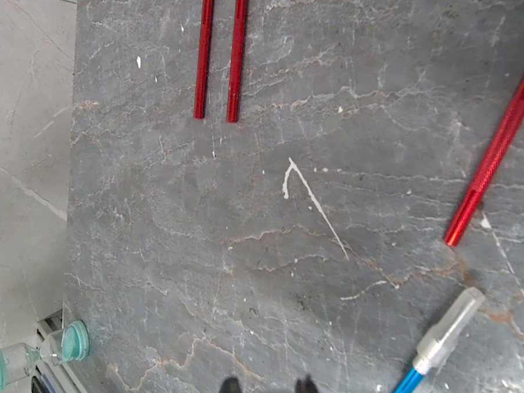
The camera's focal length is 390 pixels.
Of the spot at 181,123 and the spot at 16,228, the spot at 16,228 is higher.
